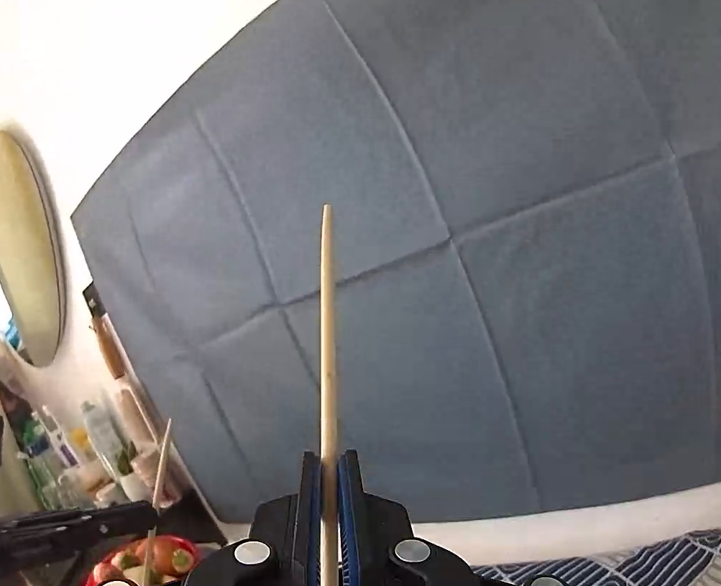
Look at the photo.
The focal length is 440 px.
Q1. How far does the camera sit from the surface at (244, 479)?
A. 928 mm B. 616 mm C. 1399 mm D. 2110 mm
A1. B.

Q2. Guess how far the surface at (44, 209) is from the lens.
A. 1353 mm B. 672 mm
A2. B.

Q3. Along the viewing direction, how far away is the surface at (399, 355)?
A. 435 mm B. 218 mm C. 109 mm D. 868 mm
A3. A.

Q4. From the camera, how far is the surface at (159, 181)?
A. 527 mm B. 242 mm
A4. A.

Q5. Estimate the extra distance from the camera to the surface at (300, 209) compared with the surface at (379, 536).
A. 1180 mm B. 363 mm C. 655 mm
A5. B.

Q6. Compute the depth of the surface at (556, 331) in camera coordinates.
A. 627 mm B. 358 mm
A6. B.

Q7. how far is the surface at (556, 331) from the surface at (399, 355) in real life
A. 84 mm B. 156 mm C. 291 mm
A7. B.

